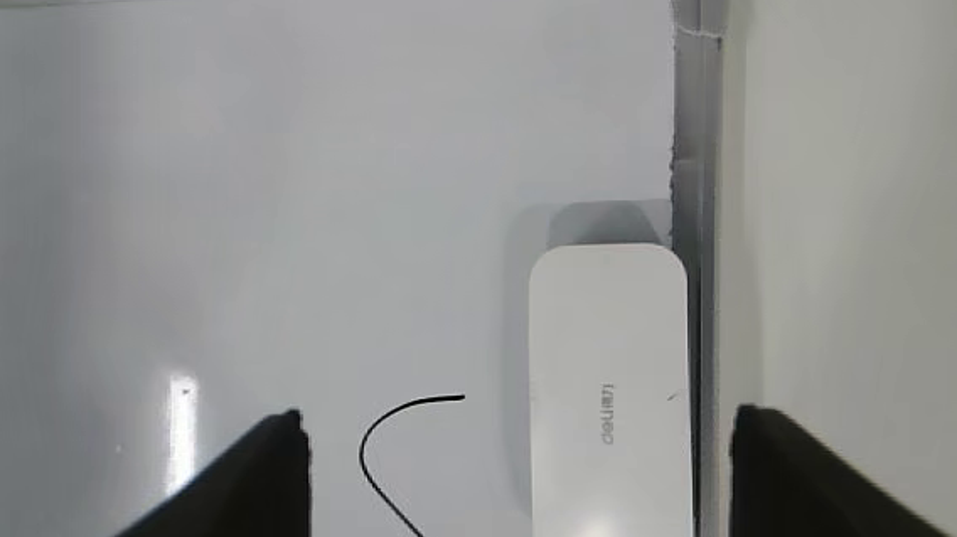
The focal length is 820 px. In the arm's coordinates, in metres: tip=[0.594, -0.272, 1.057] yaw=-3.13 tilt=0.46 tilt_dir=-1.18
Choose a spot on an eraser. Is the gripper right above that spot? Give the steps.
Eraser: pixel (610, 414)
Where the gripper would land: (600, 350)
Offset right in the picture ≈ 0.005 m
Offset up in the picture ≈ -0.026 m
Picture right, in the arm's axes = (cos(yaw), sin(yaw)) = (cos(-3.13), sin(-3.13)) = (-1.000, -0.012)
Picture up, in the arm's axes = (-sin(yaw), cos(yaw)) = (0.012, -1.000)
Move = offset right * picture right + offset up * picture up = 0.005 * (-1.000, -0.012) + (-0.026) * (0.012, -1.000) = (-0.005, 0.026) m
Target = tip + move = (0.594, -0.272) + (-0.005, 0.026) = (0.589, -0.246) m
Distance to move = sqrt((-0.005)^2 + 0.026^2) = 0.026 m
Lined up (within 0.02 m)? 0.026 >= 0.02, so no
